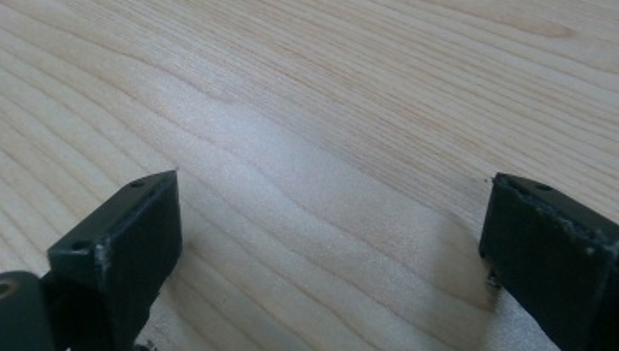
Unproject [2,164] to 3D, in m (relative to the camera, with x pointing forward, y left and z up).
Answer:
(0.111, 0.095, 0.003)

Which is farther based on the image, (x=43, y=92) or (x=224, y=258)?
(x=43, y=92)

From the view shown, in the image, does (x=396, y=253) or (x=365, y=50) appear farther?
(x=365, y=50)

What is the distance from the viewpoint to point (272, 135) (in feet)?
0.39

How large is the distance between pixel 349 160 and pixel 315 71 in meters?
0.04

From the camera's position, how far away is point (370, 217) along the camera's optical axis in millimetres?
107

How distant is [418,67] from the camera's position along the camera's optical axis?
0.439 ft

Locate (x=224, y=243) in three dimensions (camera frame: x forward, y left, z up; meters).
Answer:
(0.102, 0.023, -0.019)

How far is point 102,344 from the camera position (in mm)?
60

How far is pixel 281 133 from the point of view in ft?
0.39

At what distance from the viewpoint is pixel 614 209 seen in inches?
4.37

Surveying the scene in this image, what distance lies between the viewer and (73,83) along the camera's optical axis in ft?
0.41

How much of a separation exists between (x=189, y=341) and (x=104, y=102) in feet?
0.27

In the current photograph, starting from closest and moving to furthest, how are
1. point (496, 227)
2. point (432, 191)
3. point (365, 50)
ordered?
point (496, 227) → point (432, 191) → point (365, 50)

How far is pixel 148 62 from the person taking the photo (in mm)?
131

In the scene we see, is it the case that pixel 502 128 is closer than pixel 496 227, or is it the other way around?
pixel 496 227

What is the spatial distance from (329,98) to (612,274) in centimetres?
8.8

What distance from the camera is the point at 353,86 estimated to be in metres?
0.13

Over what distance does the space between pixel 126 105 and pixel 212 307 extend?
0.240 feet

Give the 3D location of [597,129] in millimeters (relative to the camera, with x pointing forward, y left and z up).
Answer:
(124, -93, 15)

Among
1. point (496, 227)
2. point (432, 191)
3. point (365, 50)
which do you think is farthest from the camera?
point (365, 50)

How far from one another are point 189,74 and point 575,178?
0.13 meters

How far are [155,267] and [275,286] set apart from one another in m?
0.03
